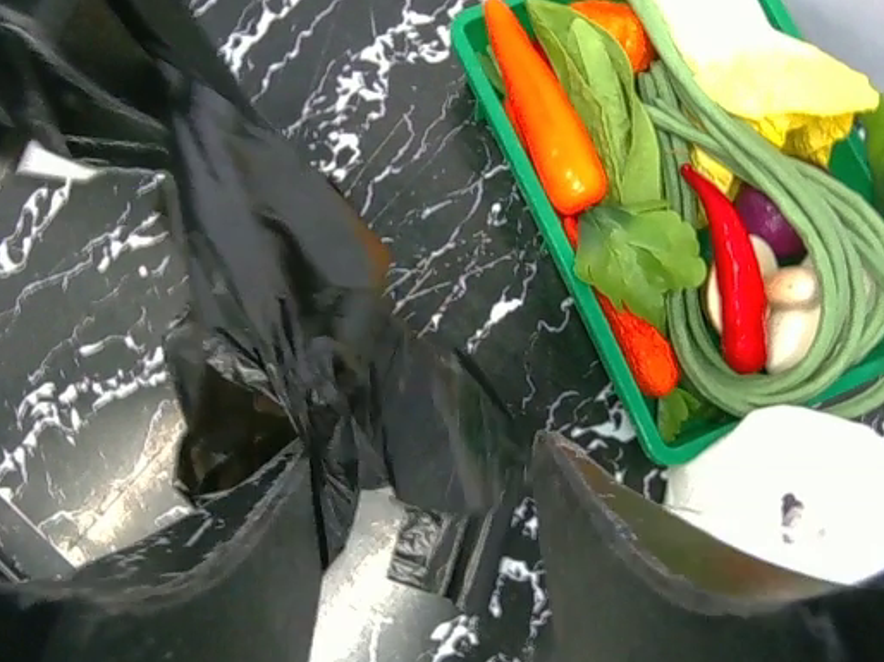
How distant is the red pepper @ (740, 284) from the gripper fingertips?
15.1 inches
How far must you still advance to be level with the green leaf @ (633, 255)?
11.1 inches
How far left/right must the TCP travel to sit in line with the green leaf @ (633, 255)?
right: 5.4 inches
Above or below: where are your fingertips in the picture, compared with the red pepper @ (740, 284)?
below
